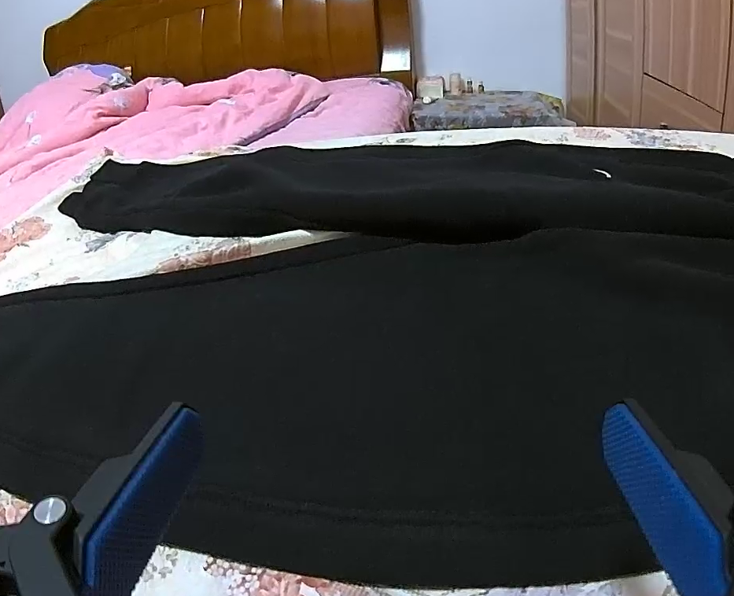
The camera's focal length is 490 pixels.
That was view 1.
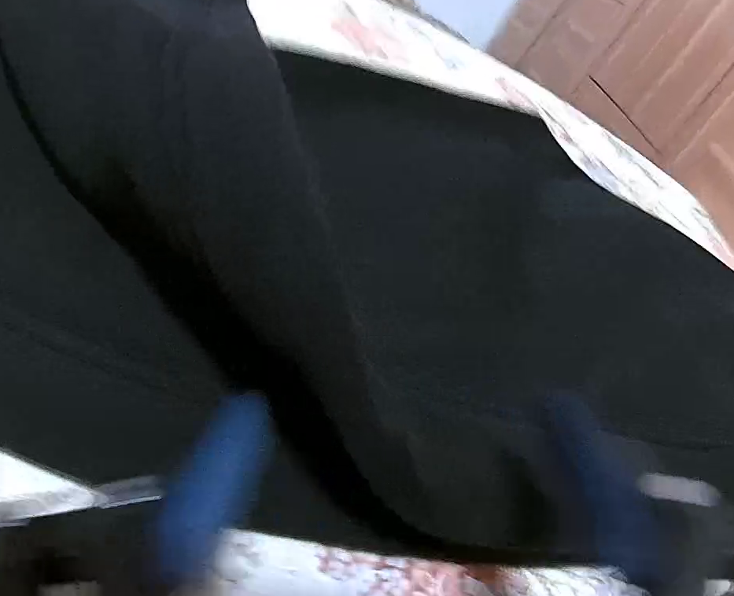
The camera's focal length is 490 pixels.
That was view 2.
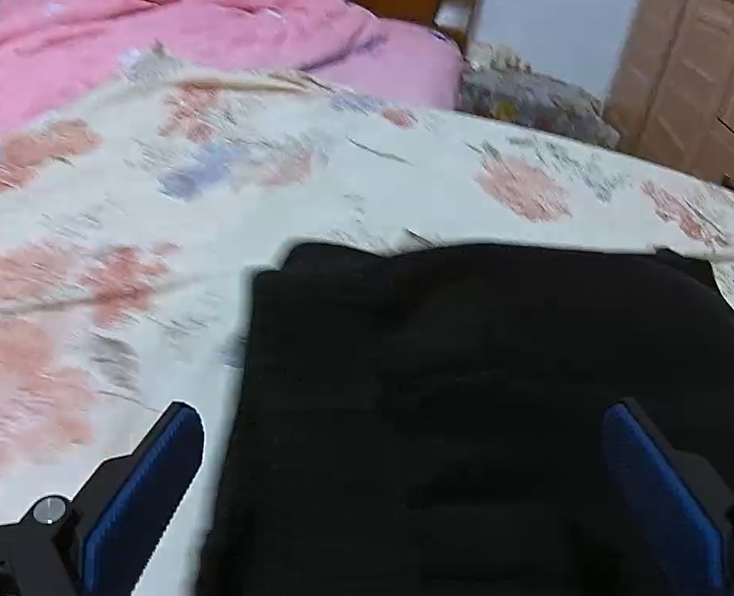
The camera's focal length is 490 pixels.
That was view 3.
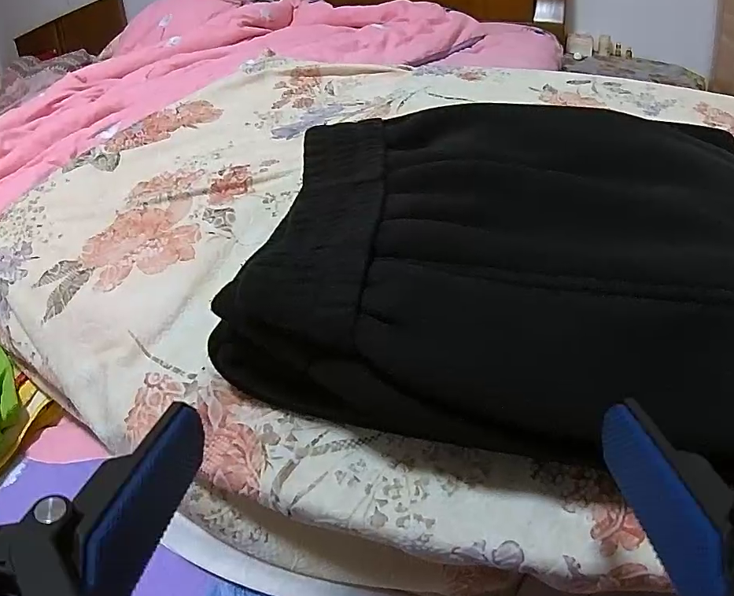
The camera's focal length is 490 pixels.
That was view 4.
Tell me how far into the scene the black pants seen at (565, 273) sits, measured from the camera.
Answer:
Around 0.167 m.
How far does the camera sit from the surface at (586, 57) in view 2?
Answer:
Close to 1.059 m.
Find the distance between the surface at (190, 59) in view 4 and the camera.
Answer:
It's roughly 1.086 m from the lens.
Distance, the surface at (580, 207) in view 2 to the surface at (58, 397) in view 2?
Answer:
Roughly 0.303 m in a straight line.
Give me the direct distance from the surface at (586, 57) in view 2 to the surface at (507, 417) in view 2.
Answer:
Roughly 1.225 m.
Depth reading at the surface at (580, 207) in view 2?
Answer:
Somewhere near 0.295 m.
